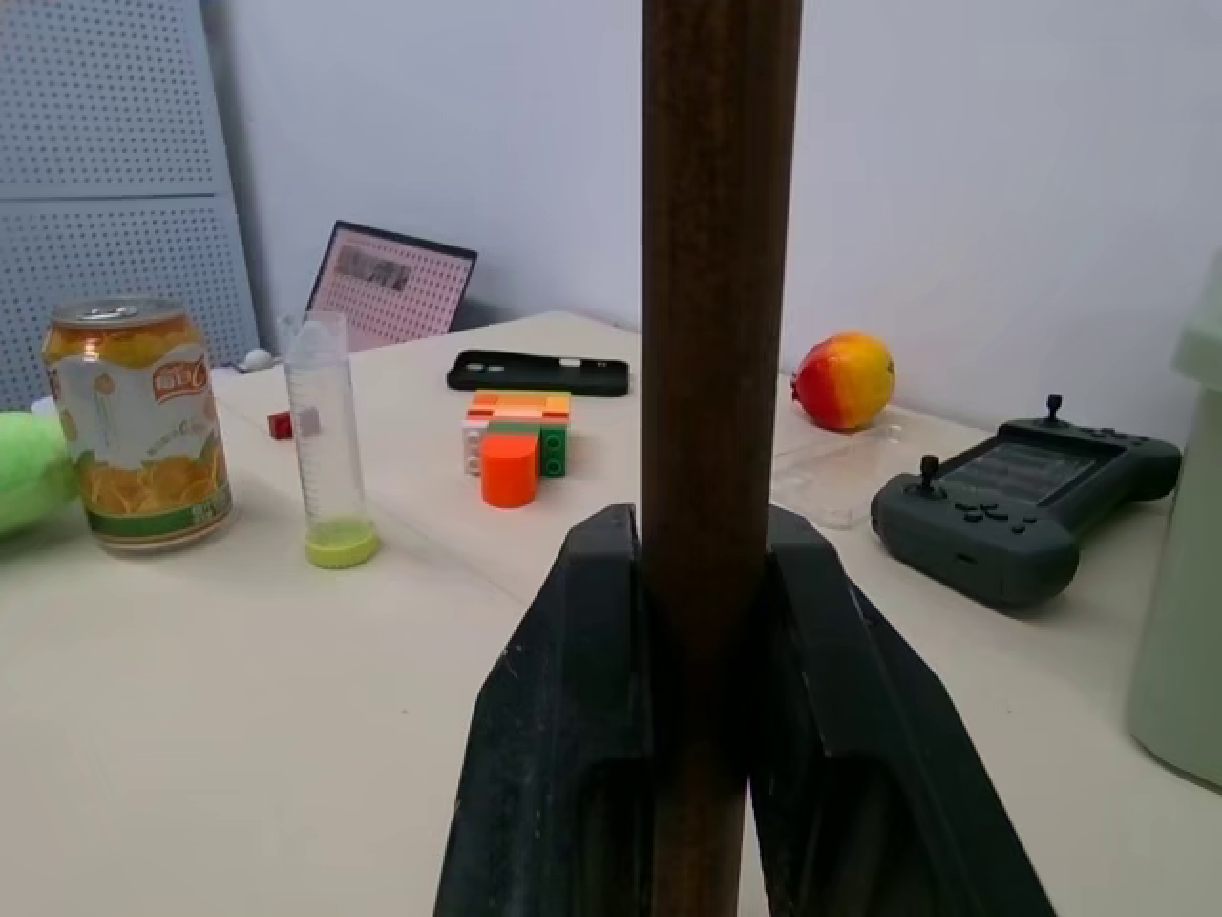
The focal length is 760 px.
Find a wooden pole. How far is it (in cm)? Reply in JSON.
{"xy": [718, 56], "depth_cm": 6.0}
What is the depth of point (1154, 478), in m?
0.43
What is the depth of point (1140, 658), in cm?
26.9
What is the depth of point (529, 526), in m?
0.41
